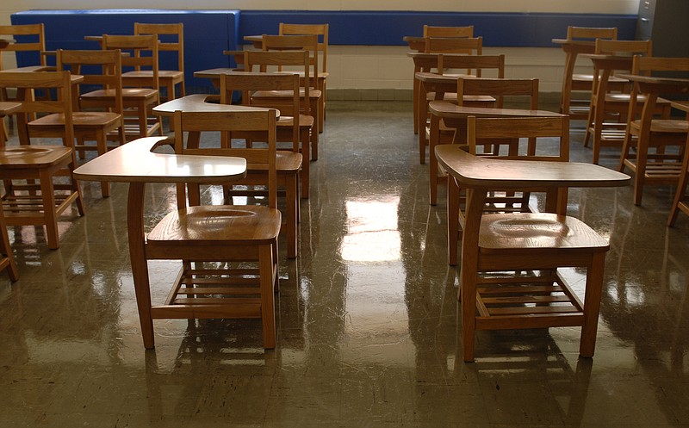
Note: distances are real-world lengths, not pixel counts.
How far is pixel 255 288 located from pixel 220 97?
4.88 feet

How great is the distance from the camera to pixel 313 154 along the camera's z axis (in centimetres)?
528

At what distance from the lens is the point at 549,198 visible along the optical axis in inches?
116

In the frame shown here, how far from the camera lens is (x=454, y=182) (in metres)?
2.97

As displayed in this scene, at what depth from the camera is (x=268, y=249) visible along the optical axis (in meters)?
2.32

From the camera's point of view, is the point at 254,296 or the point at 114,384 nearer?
the point at 114,384

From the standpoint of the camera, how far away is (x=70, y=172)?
4.07m

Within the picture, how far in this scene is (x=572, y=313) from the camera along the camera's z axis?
2.40 m

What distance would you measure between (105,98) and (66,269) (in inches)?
93.3

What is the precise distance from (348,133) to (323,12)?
2400mm

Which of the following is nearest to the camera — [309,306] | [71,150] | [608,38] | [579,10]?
[309,306]

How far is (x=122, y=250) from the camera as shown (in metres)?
3.45

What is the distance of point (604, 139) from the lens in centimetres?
536

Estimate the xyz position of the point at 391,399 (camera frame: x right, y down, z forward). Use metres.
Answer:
(0.15, 0.59, 2.14)

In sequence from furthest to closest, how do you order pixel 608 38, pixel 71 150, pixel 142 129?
pixel 608 38 > pixel 142 129 > pixel 71 150

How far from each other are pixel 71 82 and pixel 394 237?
2.12 meters

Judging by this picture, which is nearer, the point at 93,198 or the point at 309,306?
the point at 309,306

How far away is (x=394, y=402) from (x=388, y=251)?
1373 millimetres

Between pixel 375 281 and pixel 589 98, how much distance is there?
20.7 feet

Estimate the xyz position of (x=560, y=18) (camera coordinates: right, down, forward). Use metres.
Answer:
(2.60, -2.36, 8.06)

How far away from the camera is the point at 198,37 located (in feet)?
24.6

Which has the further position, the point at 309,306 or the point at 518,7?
the point at 518,7

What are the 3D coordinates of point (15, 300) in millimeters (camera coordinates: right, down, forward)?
(-1401, 367, 2854)
